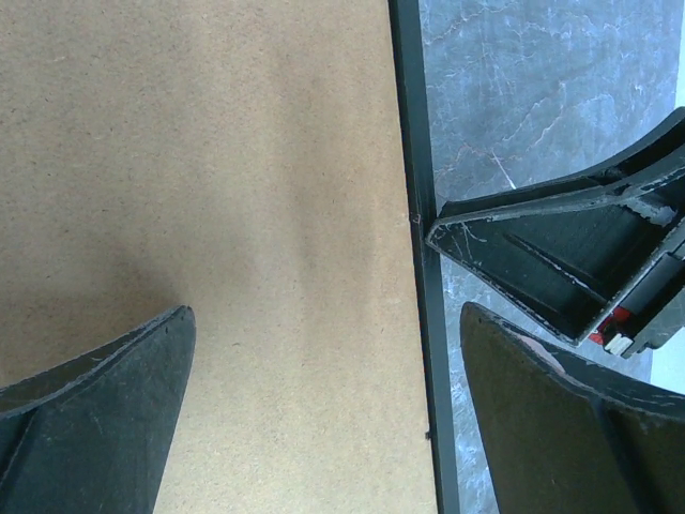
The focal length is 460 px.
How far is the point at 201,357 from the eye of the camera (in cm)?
16.7

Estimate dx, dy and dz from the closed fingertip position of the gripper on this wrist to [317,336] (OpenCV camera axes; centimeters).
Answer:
(-0.5, 1.6, 5.5)

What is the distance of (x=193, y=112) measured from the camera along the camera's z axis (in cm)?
15.7

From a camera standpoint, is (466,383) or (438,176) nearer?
(438,176)

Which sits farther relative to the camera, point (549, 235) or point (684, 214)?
point (549, 235)

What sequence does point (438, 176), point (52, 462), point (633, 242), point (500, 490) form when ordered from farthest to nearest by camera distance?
point (438, 176)
point (633, 242)
point (500, 490)
point (52, 462)

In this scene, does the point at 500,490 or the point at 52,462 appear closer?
the point at 52,462

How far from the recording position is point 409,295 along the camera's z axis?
244 millimetres

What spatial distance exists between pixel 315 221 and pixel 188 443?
9.9 cm

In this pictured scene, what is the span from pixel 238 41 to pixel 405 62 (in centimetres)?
8.6

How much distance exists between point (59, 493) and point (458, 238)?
0.619 ft

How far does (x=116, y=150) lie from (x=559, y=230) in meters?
0.175

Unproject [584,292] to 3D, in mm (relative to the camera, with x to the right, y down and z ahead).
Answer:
(106, 16, 204)

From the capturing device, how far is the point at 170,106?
15.1 centimetres

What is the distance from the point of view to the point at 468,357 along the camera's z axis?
141mm

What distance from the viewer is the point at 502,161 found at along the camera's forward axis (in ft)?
0.965

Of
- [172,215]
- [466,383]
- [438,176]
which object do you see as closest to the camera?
[172,215]

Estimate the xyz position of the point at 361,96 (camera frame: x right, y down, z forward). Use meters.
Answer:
(0.008, -0.072, 0.208)

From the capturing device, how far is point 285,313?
0.628 ft

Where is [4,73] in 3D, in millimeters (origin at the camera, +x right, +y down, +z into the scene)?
(-90, -49, 120)

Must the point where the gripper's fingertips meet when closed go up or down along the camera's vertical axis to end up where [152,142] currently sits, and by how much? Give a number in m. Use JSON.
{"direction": "up", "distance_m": 0.056}

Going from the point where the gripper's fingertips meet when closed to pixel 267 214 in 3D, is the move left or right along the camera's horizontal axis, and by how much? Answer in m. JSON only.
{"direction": "left", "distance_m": 0.024}

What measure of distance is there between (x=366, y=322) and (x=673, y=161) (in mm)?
140

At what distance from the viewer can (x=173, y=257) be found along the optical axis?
157 millimetres

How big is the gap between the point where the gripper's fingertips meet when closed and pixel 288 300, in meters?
0.046

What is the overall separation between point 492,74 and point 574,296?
0.146 m

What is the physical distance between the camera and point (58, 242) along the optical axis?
132 millimetres
